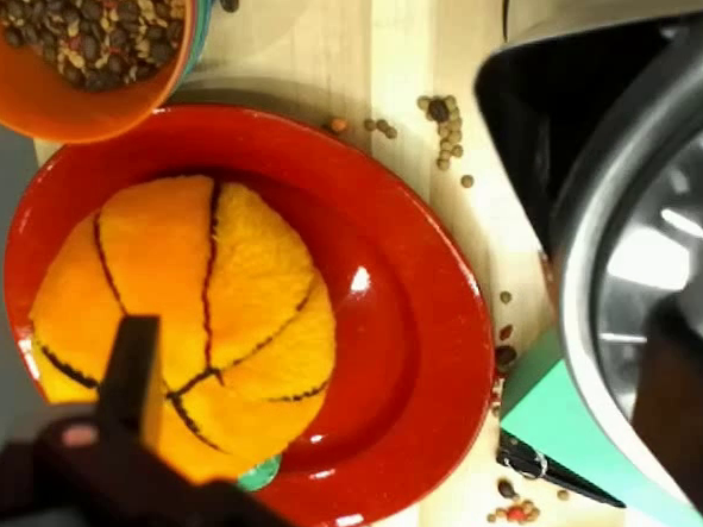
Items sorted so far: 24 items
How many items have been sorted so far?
24 items

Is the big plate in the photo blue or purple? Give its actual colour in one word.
Red

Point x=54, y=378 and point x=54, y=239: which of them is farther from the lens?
point x=54, y=239

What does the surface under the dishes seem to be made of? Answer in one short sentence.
It seems to be made of light-coloured wood.

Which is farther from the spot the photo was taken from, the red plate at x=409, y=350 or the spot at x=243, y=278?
red plate

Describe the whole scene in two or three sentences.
A plush orange ball with dark seam lines rests on a large glossy dish, with part of a gripper showing at the lower left. A bowl of mixed dried beans or seeds is in the upper left corner, and some have spilled around the work surface. On the right are a shiny round metal object, a black object and something pale green.

